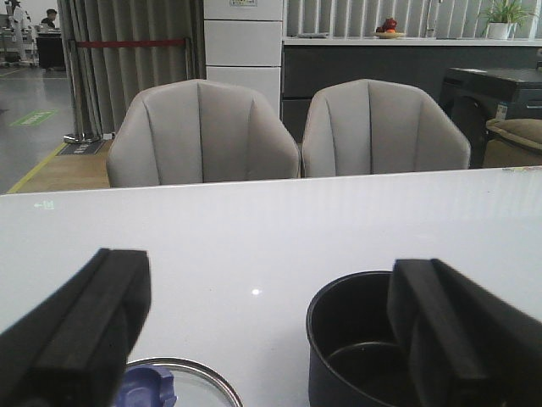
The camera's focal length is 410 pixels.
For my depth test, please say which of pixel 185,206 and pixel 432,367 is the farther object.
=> Pixel 185,206
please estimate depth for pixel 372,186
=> 885 millimetres
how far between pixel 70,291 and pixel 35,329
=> 13 millimetres
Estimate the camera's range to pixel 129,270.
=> 97 millimetres
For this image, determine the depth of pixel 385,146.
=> 1230 millimetres
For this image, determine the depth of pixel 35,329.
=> 76 millimetres
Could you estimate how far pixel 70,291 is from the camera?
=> 88 millimetres
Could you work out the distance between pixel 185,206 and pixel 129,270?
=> 693 millimetres
